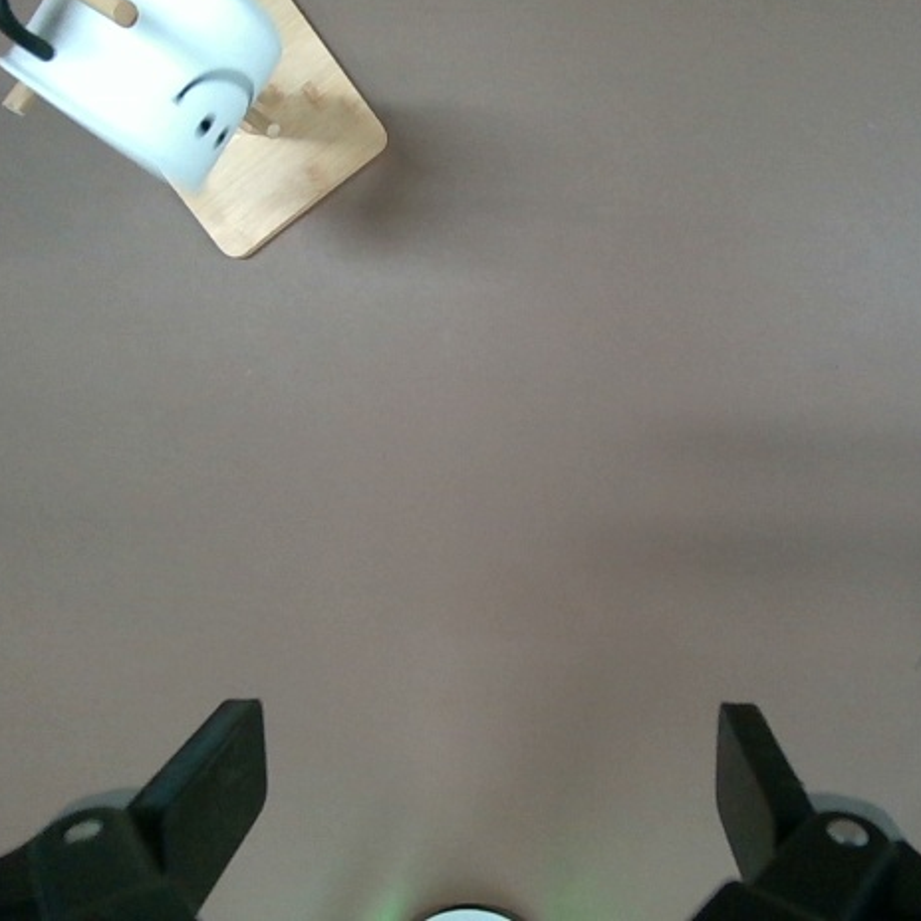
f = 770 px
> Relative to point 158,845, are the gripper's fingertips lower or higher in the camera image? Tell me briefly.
The gripper's fingertips are higher in the camera image.
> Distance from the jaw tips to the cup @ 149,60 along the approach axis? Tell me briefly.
0.175 m.
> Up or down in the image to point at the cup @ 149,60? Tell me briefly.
Shift up, then it points at the cup @ 149,60.
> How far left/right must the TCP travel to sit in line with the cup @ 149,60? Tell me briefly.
0.154 m left or so.
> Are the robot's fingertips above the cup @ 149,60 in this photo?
No.
